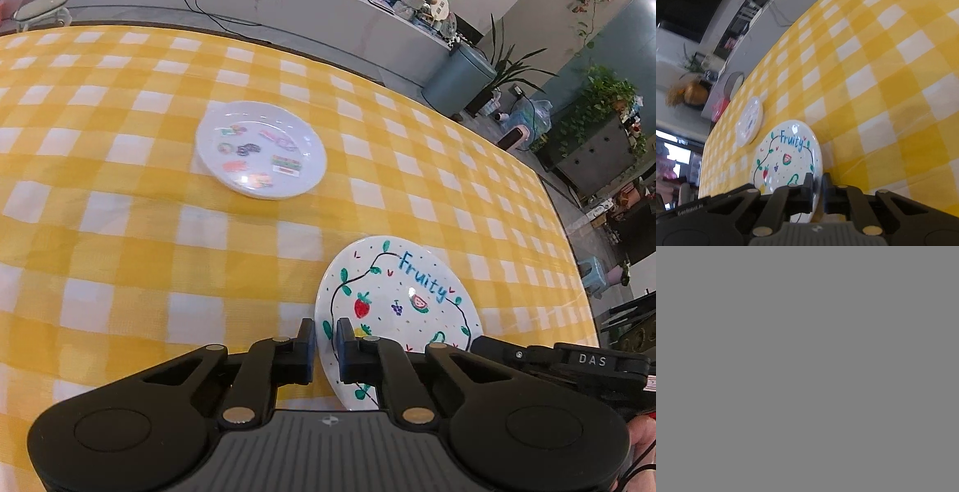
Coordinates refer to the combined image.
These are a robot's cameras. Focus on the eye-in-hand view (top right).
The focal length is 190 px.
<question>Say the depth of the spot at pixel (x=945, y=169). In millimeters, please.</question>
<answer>96 mm.</answer>
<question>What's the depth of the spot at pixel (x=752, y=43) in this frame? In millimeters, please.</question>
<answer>1532 mm.</answer>
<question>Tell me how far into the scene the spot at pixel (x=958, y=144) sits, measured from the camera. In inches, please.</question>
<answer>3.7 in.</answer>
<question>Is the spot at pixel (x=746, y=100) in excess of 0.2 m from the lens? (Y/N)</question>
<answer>Y.</answer>
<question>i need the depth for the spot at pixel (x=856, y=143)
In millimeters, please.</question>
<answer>160 mm.</answer>
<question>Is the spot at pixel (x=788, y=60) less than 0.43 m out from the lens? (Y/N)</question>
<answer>Y.</answer>
